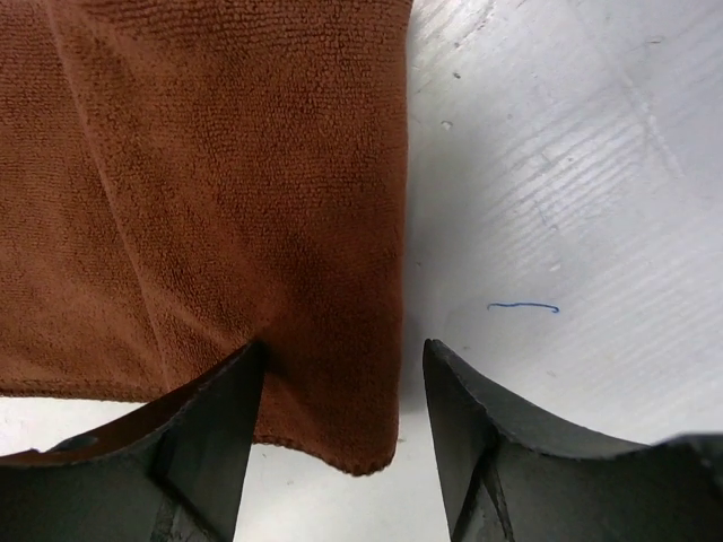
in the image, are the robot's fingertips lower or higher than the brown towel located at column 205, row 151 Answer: The robot's fingertips are lower in the image.
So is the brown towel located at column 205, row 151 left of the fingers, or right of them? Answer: Left, as far as I can tell.
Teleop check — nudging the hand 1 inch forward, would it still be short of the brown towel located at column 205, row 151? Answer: no
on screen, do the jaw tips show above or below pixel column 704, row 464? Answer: In the shot, the jaw tips are above pixel column 704, row 464.
